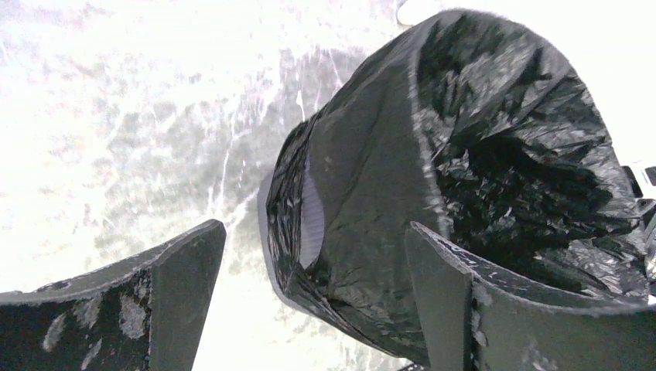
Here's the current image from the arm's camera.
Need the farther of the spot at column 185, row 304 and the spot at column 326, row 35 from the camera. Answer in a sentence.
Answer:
In this photo, of the spot at column 185, row 304 and the spot at column 326, row 35, the more distant one is the spot at column 326, row 35.
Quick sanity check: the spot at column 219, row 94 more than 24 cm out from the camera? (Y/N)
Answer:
Y
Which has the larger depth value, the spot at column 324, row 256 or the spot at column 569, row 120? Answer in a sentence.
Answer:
Of the spot at column 324, row 256 and the spot at column 569, row 120, the camera is farther from the spot at column 569, row 120.
